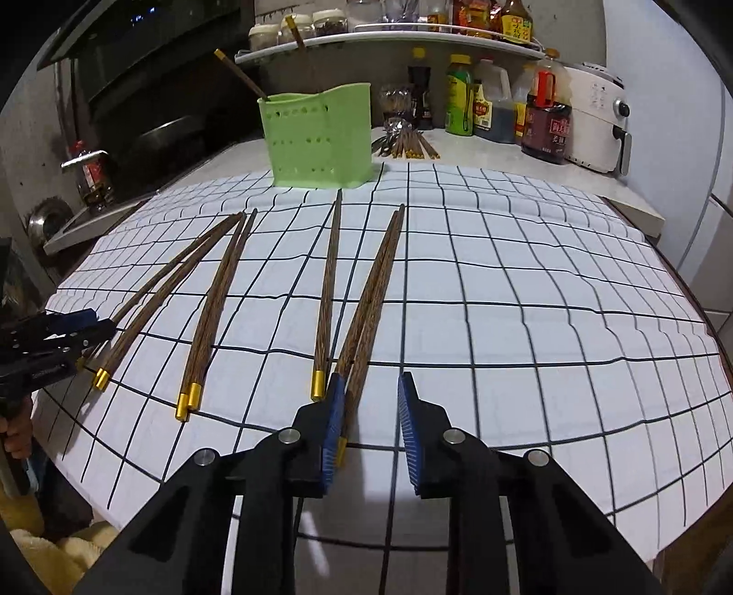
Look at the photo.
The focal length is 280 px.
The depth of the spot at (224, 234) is 0.269 metres.
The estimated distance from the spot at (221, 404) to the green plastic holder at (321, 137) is 0.300 metres.
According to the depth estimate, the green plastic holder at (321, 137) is 0.286 metres from the camera.
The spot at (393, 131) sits 0.566 metres from the camera.
